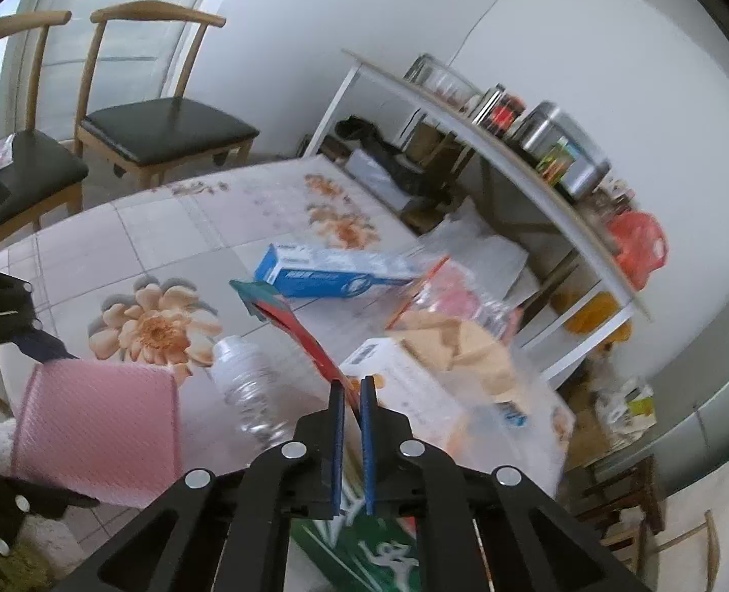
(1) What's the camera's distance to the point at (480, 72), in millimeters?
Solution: Approximately 1681 mm.
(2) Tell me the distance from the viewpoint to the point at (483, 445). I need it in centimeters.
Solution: 31.8 cm from the camera.
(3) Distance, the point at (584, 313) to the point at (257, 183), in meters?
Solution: About 1.628 m, straight-line.
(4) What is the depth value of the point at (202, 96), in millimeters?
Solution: Looks like 1084 mm.
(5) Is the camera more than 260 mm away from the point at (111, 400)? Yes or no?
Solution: No
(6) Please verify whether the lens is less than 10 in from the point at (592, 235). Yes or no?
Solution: No
